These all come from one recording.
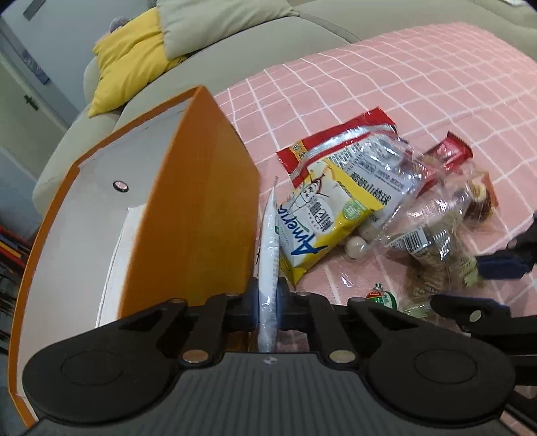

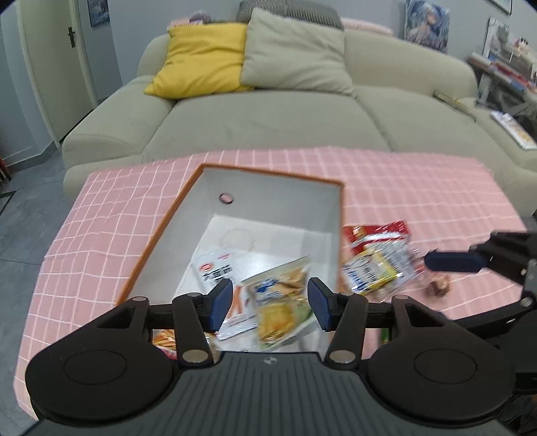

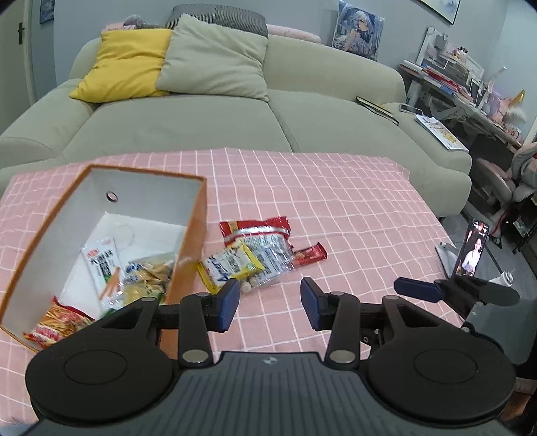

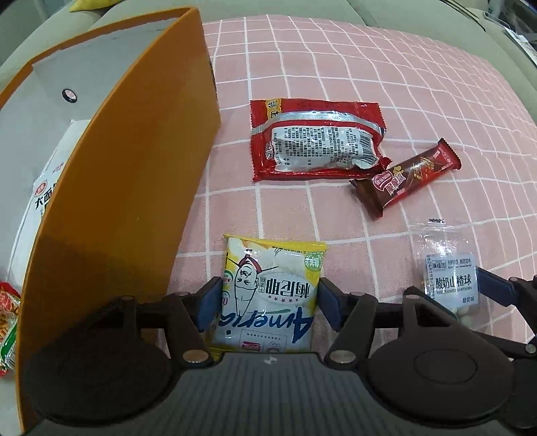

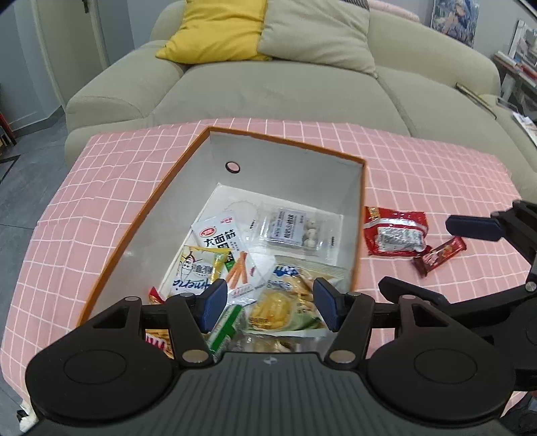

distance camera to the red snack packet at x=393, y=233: 12.8 inches.
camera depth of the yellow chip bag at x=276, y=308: 9.9 inches.
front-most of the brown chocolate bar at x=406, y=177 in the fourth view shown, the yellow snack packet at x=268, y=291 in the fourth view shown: The yellow snack packet.
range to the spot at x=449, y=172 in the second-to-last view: 7.6 inches.
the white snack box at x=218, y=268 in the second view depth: 13.8 inches.
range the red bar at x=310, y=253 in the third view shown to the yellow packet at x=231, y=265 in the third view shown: 5.4 inches.
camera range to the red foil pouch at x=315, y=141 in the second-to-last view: 6.8 inches.
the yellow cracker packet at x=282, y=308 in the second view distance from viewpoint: 10.7 inches.
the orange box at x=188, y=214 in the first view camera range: 5.2 inches.
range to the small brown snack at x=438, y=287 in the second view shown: 12.0 inches.
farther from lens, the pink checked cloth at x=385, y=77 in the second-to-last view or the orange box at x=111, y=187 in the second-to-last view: The pink checked cloth.
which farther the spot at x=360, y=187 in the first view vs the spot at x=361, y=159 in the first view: The spot at x=361, y=159 in the first view.
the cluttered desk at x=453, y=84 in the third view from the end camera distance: 36.6 inches.
